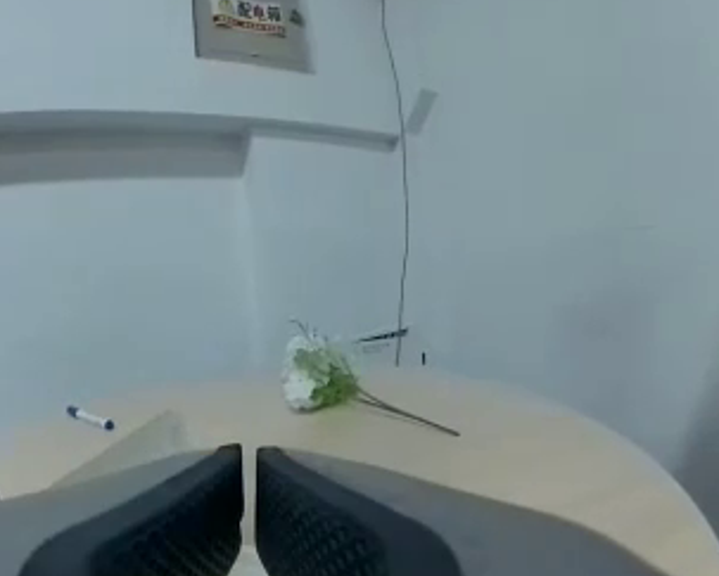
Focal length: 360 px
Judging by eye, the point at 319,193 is 132.0 cm from the camera.
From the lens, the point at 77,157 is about 80.6 cm away.
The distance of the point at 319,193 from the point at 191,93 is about 58.0 cm.
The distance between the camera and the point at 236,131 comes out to 111.6 cm.
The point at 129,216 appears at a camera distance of 93.1 cm.
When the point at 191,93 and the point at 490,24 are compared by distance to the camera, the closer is the point at 191,93.
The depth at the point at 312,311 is 132.8 cm.
